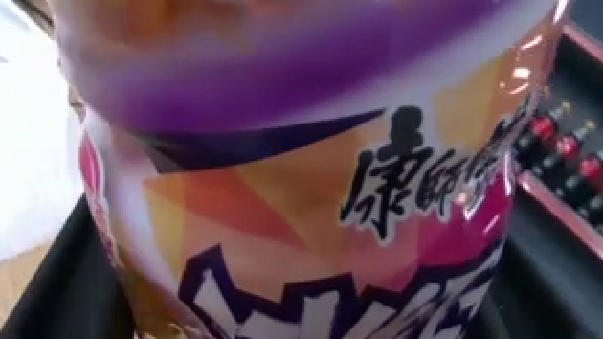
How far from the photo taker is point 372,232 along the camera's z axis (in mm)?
71

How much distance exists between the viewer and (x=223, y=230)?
7.1 cm

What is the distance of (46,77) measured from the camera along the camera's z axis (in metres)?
0.40

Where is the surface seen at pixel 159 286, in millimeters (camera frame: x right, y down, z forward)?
(-18, 15, 79)

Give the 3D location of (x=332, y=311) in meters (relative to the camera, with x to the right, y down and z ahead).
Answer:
(0.003, 0.017, 0.076)

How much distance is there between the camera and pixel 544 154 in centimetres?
225.5

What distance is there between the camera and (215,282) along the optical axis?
7.5cm

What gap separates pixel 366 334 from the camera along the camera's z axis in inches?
3.18

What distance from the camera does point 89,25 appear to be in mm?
64

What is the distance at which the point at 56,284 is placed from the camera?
88 millimetres

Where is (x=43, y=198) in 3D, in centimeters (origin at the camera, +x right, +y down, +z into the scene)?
(-13.8, 1.6, 32.5)

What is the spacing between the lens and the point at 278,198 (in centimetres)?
6.7
